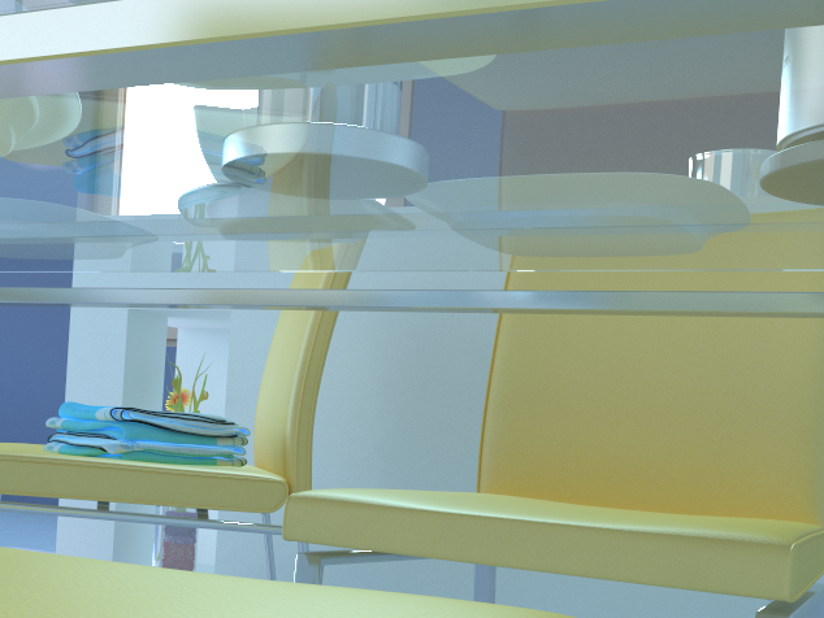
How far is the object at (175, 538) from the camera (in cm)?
236.6
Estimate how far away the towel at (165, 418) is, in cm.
146.6
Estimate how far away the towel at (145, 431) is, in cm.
146.8
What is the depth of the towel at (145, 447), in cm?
146.5
